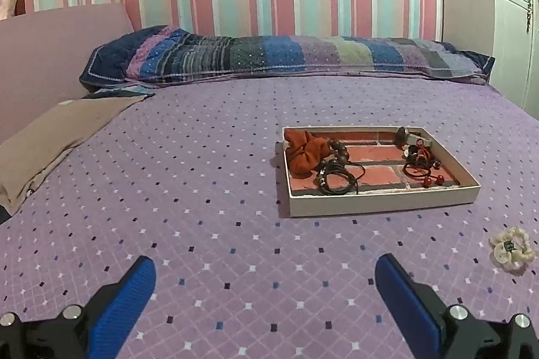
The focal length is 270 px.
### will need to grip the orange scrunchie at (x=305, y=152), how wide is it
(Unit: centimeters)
I'd estimate 7.8 centimeters.

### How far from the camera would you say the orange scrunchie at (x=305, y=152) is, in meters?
About 0.452 meters.

